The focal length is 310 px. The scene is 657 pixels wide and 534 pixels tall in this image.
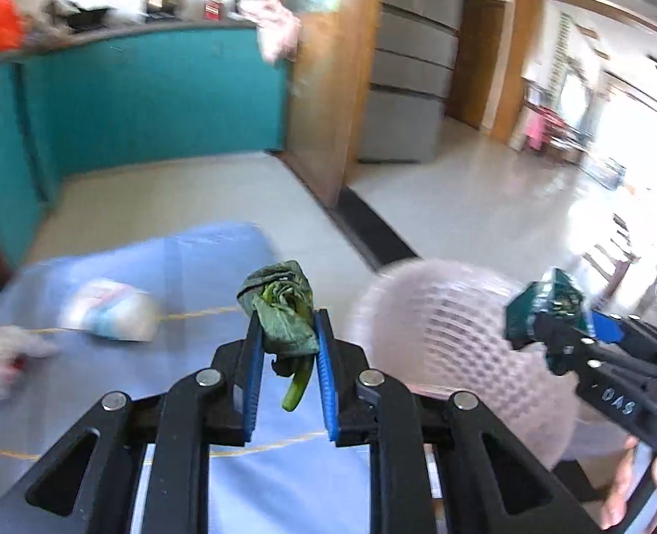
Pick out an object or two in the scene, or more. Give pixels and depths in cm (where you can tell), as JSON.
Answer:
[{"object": "wilted green vegetable leaf", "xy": [282, 316], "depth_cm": 10.9}, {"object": "white tissue wad", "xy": [6, 351]}, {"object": "basket", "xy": [441, 321], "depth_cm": 40.1}, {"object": "blue tablecloth", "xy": [199, 271], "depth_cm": 34.5}]

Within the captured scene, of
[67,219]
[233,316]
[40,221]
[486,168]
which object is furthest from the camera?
[486,168]

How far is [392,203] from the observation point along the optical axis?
151.0 centimetres

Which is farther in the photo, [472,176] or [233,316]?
[472,176]

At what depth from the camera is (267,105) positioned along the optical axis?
1454 mm

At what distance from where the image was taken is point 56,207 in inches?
39.36

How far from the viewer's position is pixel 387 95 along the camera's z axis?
5.016 ft

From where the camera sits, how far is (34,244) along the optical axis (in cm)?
81.1

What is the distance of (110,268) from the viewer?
32.2cm

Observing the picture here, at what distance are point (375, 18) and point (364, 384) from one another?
4.189ft

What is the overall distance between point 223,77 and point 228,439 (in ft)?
5.223

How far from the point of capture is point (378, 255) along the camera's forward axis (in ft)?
3.689

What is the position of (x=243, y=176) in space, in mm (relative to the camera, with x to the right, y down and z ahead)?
(-417, -448, 1455)

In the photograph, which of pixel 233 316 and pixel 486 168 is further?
pixel 486 168

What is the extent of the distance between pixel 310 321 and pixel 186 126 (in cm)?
156.9

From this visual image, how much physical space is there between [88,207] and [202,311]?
4.017ft

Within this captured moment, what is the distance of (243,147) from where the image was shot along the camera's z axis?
155.6 centimetres

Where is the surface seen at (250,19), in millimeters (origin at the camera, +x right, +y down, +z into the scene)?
(-345, -1228, 1140)
